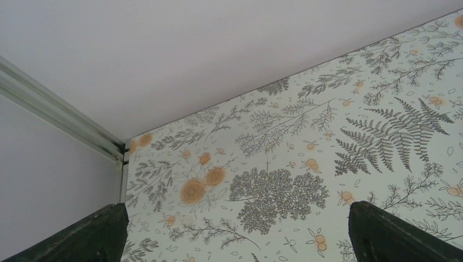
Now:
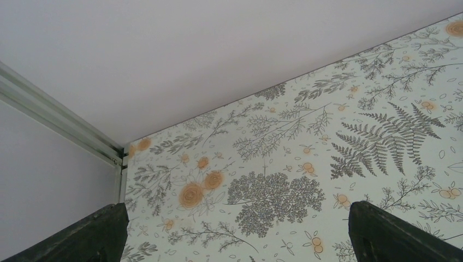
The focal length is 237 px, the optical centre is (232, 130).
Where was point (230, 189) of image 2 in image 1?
[232, 185]
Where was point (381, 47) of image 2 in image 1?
[387, 40]
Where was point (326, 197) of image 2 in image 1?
[330, 194]
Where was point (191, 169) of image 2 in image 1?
[192, 165]
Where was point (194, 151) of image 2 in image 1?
[195, 147]
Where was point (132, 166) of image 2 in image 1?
[134, 161]
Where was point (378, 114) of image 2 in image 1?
[384, 110]
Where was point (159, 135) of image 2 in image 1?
[160, 130]
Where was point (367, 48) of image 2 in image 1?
[373, 42]
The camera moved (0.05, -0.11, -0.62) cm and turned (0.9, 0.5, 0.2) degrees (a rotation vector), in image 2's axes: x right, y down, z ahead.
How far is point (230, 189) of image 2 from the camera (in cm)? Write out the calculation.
Same point in image 1: (232, 185)
Lens distortion: small
With the camera's turn undone = (232, 185) rotated by (-0.9, -0.5, -0.2) degrees = (230, 189)
Shift in x = 230 - 230 = 0 px, too small to triangulate
Estimated depth ~ 34.4 cm
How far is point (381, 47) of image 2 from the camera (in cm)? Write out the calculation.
Same point in image 1: (387, 40)
Lens distortion: small
With the camera's turn undone = (387, 40) rotated by (-0.9, -0.5, -0.2) degrees = (383, 44)
Shift in y = 44 - 47 = -3 px, too small to triangulate
Estimated depth ~ 39.5 cm
